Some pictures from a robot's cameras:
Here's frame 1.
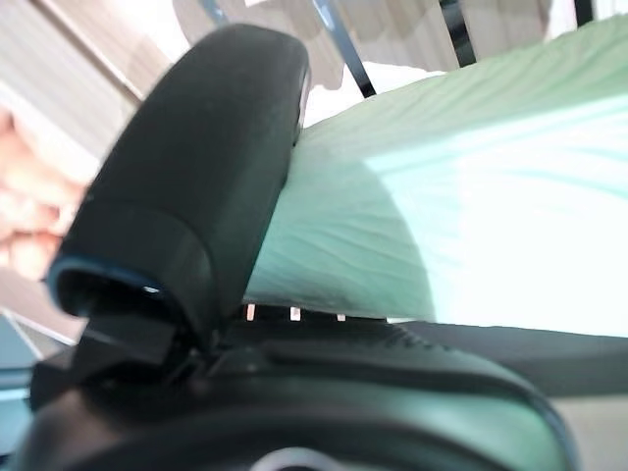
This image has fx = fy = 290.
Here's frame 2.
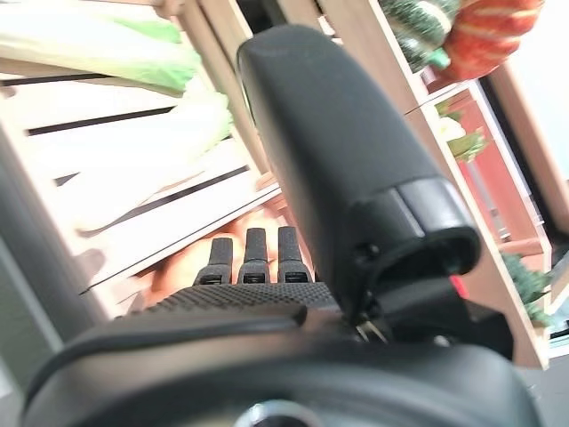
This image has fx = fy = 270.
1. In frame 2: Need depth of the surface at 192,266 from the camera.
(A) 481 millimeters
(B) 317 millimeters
B
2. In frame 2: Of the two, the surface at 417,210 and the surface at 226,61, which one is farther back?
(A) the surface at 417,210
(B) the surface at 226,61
B
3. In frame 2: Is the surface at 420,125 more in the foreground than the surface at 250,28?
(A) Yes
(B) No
A
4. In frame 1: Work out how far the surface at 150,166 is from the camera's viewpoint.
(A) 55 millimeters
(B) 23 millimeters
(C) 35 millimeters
A
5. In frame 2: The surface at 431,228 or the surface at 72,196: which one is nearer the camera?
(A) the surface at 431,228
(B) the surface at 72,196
A
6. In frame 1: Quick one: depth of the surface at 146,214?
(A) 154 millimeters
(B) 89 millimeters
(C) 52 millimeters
C
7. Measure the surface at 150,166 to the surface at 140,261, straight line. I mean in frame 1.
19 millimeters
